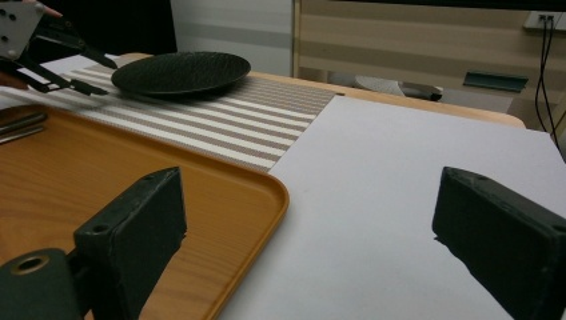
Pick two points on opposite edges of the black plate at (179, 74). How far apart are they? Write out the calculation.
Physical size ≈ 20.0 cm
Opposite edges: (114, 74), (246, 74)
Size in pixels = 246 - 114 = 132 px
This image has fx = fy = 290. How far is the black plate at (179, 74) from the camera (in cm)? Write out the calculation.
Depth = focal length · physical size / size in pixels = 290 · 20.0 / 132 = 43.9 cm
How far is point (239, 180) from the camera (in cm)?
25.3
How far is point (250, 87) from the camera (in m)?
0.451
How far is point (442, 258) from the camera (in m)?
0.193
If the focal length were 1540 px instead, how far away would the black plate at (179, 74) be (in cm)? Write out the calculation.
Depth = focal length · physical size / size in pixels = 1540 · 20.0 / 132 = 233.3 cm
